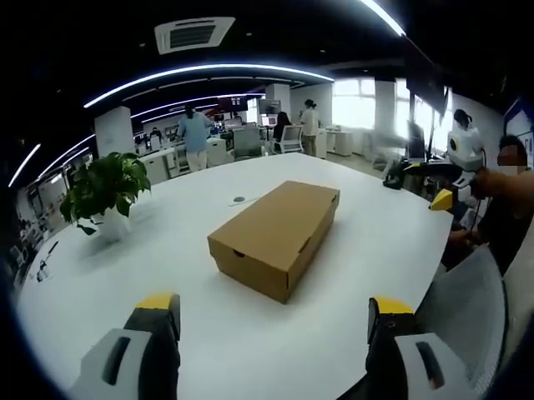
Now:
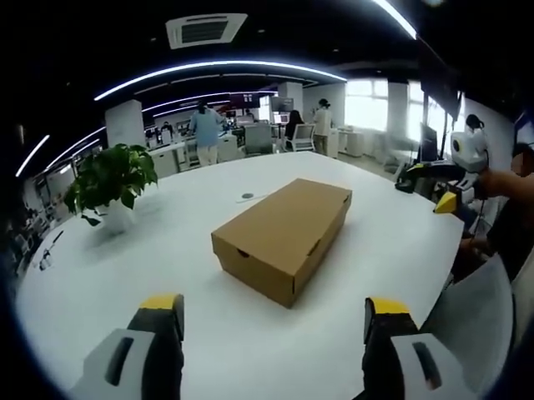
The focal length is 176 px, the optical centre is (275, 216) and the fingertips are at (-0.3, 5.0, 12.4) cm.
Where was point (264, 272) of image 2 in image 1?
[259, 270]
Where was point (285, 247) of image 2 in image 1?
[278, 245]
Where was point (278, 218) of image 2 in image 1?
[269, 220]
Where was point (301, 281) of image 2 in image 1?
[294, 277]
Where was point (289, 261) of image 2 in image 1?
[282, 258]
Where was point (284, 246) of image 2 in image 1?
[277, 245]
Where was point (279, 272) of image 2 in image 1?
[273, 269]
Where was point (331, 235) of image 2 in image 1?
[321, 233]
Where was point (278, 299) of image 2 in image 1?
[273, 295]
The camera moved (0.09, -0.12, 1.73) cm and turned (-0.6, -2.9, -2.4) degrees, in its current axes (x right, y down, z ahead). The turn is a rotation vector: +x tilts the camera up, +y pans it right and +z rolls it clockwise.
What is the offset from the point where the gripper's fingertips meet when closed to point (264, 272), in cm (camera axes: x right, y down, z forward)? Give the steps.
In image 1: (259, 270)
Lens distortion: small
With the camera's turn undone = (259, 270) rotated by (0.6, 2.9, 2.4) degrees = (266, 267)
Shift in y = 267 - 272 = -5 px, too small to triangulate
Depth: about 23.0 cm
Right of the camera: about -1.4 cm
Down from the camera: about 7.5 cm
From the fingertips = (right, down, depth) - fingertips = (-1.4, 7.5, 23.0) - (-0.3, 5.0, 12.4) = (-1.1, 2.5, 10.6) cm
Is that point where the fingertips would close? no
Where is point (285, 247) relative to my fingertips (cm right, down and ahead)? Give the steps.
In image 1: (278, 245)
Lens distortion: small
With the camera's turn undone = (278, 245) rotated by (0.6, 2.9, 2.4) degrees = (286, 243)
Shift in y = 243 - 247 = -4 px, too small to triangulate
Depth: about 24.2 cm
Right of the camera = (x - centre x) * depth / focal length = (285 - 275) * 24.2 / 176 = 1.4 cm
Down from the camera = (y - centre y) * depth / focal length = (247 - 216) * 24.2 / 176 = 4.3 cm
From the fingertips = (right, down, depth) - fingertips = (1.4, 4.3, 24.2) - (-0.3, 5.0, 12.4) = (1.7, -0.7, 11.8) cm
Is that point where the fingertips would close? no
